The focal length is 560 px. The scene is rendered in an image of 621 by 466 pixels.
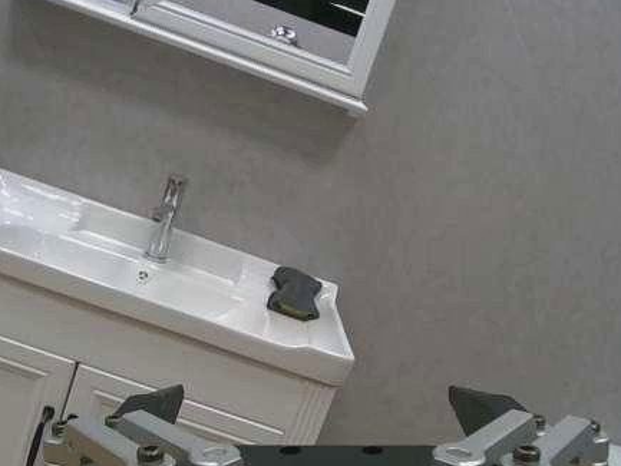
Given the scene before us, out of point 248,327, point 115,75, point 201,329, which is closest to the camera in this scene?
point 201,329

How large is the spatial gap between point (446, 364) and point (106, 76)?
1.016 m

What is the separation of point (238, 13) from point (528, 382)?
1063 mm

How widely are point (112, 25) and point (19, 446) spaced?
0.870 meters

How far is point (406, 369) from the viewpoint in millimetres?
1319

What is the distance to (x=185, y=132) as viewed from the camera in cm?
124.2

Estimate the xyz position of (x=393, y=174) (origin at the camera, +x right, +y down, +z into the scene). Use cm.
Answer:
(18.5, -13.2, 127.6)

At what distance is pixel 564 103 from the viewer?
4.215 feet

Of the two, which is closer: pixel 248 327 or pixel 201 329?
pixel 201 329

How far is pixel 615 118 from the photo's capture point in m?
1.294

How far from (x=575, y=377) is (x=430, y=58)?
82.8cm

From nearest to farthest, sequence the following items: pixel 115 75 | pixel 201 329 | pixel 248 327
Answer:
1. pixel 201 329
2. pixel 248 327
3. pixel 115 75

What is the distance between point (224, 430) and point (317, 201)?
59.4cm

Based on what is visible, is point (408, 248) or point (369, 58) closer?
point (369, 58)

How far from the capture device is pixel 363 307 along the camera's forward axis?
4.266 ft

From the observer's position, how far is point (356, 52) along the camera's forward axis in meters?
1.135

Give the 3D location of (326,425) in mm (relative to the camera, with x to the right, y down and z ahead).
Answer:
(37, 463, 1322)

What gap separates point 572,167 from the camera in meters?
1.299

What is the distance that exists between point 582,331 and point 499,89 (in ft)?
1.977

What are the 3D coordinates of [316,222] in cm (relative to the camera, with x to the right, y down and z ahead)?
(1.1, -2.2, 127.6)

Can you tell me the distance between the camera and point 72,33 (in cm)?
121.1

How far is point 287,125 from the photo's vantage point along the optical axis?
1.252 metres

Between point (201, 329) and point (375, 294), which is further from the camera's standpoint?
point (375, 294)
